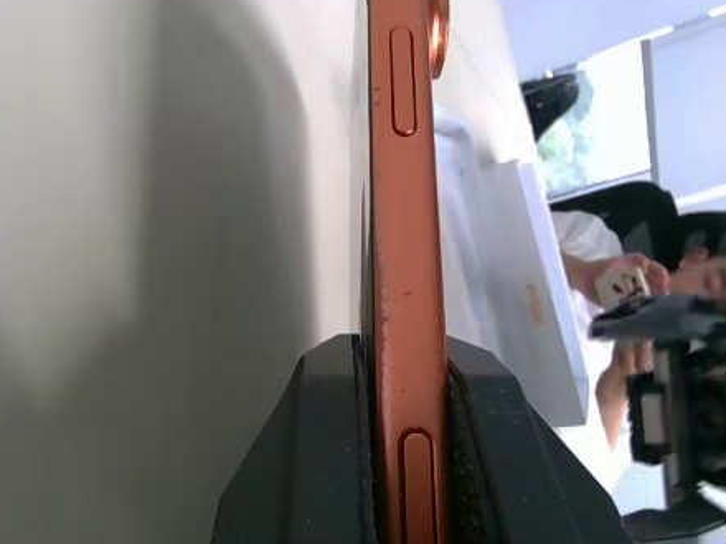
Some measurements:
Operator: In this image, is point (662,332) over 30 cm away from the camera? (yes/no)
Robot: No.
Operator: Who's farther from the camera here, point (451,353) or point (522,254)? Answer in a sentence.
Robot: Out of point (451,353) and point (522,254), the one further from the camera is point (522,254).
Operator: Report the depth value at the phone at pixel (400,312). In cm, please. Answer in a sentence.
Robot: The camera is separated from the phone at pixel (400,312) by 7.5 cm.
